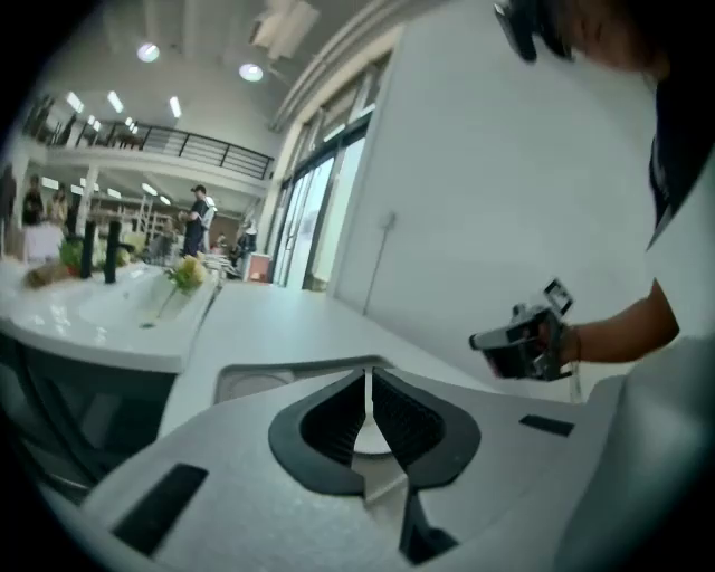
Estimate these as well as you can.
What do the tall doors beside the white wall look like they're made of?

They seem to be made of glass set in dark frames.

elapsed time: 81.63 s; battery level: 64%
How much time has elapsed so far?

The elapsed time is 81.63 s.

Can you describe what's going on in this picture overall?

This is a fisheye view of a bright indoor space with white walls, tall glass doors and a railed upper level. A white counter with a sink area and dark faucets is on the left, and several people stand in the background. At the right, a person is holding a handheld gripper-like device, while black gripper jaws fill the foreground.

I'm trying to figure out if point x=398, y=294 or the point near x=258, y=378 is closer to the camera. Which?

point near x=258, y=378

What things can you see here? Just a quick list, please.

Gripper jaws, white counter, sink, faucets, flowers, people, handheld device, glass doors, railing, ceiling lights

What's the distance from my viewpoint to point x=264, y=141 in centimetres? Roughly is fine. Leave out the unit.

390

